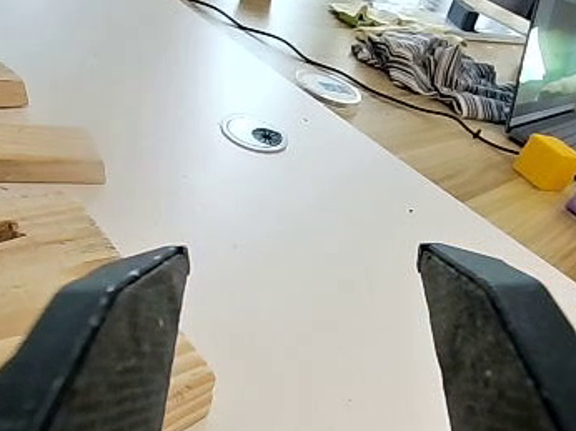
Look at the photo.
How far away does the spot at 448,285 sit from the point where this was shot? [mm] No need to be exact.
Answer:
About 86 millimetres.
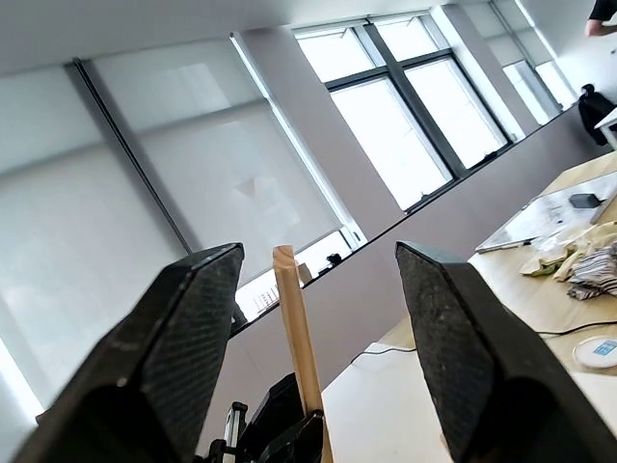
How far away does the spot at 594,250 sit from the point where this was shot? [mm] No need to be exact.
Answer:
About 732 millimetres.
